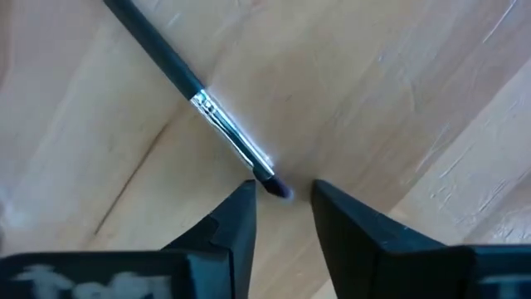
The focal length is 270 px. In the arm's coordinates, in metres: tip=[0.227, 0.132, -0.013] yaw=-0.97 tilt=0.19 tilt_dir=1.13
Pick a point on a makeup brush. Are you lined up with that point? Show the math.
Makeup brush: pixel (172, 65)
Where the gripper would land: (290, 190)
Gap right in the picture ≈ -0.046 m
Gap up in the picture ≈ 0.050 m
Picture right, in the arm's axes = (cos(yaw), sin(yaw)) = (cos(-0.97), sin(-0.97)) = (0.565, -0.825)
Picture up, in the arm's axes = (-sin(yaw), cos(yaw)) = (0.825, 0.565)
Move = gap right × picture right + gap up × picture up = -0.046 × (0.565, -0.825) + 0.050 × (0.825, 0.565) = (0.015, 0.066) m
New position = tip + move = (0.227, 0.132) + (0.015, 0.066) = (0.242, 0.198) m
Distance to move = √(0.015² + 0.066²) = 0.068 m
Lined up (within 0.02 m)? 0.068 ≥ 0.02, so no
